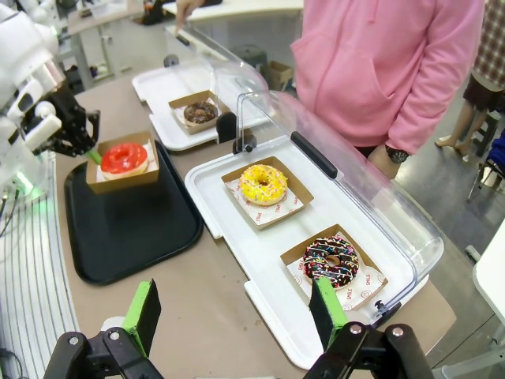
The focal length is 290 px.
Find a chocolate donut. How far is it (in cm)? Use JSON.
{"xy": [341, 274], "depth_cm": 42.6}
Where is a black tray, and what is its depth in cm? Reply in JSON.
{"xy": [123, 230], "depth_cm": 52.2}
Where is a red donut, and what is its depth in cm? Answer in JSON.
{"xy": [125, 159], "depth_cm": 48.3}
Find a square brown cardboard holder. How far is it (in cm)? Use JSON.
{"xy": [100, 187], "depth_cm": 47.4}
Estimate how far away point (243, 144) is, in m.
0.602
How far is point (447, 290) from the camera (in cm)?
116.0
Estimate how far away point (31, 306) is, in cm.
51.6
